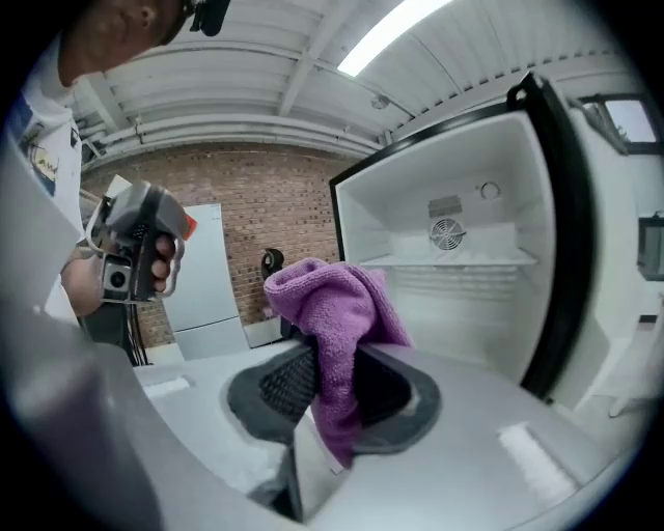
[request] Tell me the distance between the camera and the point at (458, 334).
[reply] 0.35 m
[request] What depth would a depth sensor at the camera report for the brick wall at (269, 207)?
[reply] 1.60 m
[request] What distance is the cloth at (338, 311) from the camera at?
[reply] 0.09 m
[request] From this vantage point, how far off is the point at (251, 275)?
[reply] 1.53 m
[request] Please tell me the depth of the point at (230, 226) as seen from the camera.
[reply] 1.40 m
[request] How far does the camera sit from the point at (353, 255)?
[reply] 0.37 m
